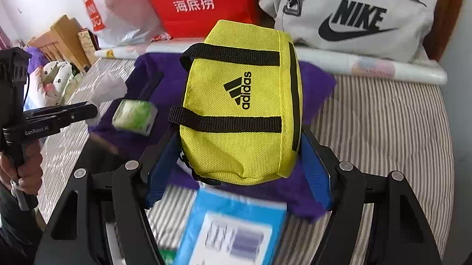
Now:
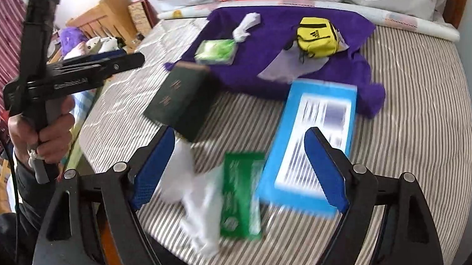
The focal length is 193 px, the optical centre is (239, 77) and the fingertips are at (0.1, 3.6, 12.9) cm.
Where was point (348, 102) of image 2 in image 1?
[268, 228]
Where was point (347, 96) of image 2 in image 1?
[268, 219]
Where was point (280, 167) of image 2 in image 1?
out of view
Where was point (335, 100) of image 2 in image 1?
[249, 224]
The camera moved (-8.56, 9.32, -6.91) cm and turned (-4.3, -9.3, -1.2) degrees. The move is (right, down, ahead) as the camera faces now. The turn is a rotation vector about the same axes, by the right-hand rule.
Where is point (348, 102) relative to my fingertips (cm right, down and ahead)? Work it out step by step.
Same point in image 1: (268, 228)
Lens distortion: too large to triangulate
Depth ≈ 20.2 cm
Right of the camera ≈ 13.0 cm
Down from the camera ≈ 3.0 cm
From the fingertips = (right, down, depth) - fingertips = (13.0, 3.0, 20.2) - (0.1, 3.6, 12.9) = (12.9, -0.6, 7.3) cm
Between the fingers? no
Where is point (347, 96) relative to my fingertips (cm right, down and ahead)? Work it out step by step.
Same point in image 1: (268, 219)
Lens distortion: too large to triangulate
Depth ≈ 20.7 cm
Right of the camera ≈ 13.2 cm
Down from the camera ≈ 2.3 cm
From the fingertips = (right, down, depth) - fingertips = (13.2, 2.3, 20.7) - (0.1, 3.6, 12.9) = (13.1, -1.3, 7.8) cm
Between the fingers? no
